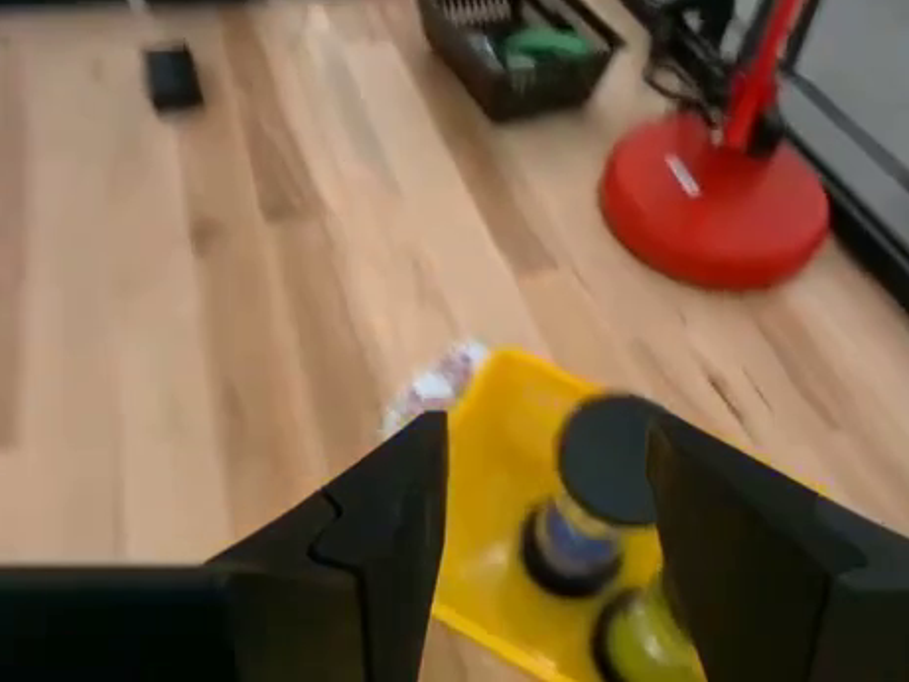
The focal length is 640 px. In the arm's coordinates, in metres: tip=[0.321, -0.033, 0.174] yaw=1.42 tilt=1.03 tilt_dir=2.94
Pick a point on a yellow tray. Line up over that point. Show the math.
Yellow tray: pixel (529, 623)
Where the gripper would land: (484, 638)
Error right in the picture ~ 0.022 m
Error up in the picture ~ 0.016 m
Picture right, in the arm's axes = (cos(yaw), sin(yaw)) = (cos(1.42), sin(1.42)) = (0.150, 0.989)
Picture up, in the arm's axes = (-sin(yaw), cos(yaw)) = (-0.989, 0.150)
Move = error right * picture right + error up * picture up = 0.022 * (0.150, 0.989) + 0.016 * (-0.989, 0.150) = (-0.013, 0.024) m
New position = tip + move = (0.321, -0.033) + (-0.013, 0.024) = (0.308, -0.009) m
Distance to move = sqrt((-0.013)**2 + 0.024**2) = 0.027 m
Already lined up (within 0.02 m)? 0.027 >= 0.02, so no
